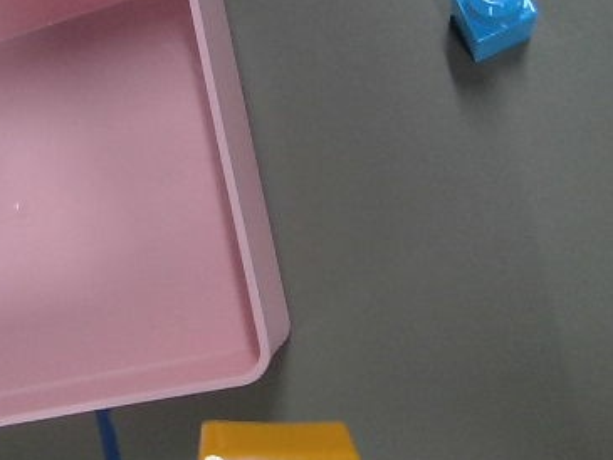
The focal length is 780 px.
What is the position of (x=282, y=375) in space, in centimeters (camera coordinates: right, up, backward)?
(-1.3, -8.2, -43.6)

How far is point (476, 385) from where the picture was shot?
419 mm

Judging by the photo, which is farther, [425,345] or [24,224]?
[24,224]

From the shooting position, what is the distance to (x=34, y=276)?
1.520 ft

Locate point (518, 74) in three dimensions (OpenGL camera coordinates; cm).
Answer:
(11.1, 8.2, -42.6)

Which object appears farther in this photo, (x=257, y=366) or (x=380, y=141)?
(x=380, y=141)

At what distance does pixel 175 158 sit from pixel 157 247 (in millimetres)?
54

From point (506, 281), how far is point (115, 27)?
0.885 ft

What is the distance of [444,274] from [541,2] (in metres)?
0.152

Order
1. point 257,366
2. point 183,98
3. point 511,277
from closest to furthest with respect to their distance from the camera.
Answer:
point 257,366
point 511,277
point 183,98

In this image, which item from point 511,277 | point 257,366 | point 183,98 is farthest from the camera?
point 183,98

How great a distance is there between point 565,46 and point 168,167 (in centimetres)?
22.4

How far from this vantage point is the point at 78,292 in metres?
0.458

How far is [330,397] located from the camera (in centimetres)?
43.1

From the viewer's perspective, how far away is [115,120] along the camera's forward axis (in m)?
0.460

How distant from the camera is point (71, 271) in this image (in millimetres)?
459

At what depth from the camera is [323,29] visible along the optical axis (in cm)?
44.5

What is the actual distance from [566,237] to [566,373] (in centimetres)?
6.9

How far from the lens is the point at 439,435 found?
420mm

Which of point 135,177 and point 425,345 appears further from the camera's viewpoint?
point 135,177

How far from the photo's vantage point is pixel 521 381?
16.37 inches

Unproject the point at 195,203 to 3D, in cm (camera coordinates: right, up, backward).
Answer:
(-6.5, 1.5, -44.9)

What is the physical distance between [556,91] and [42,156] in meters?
0.297
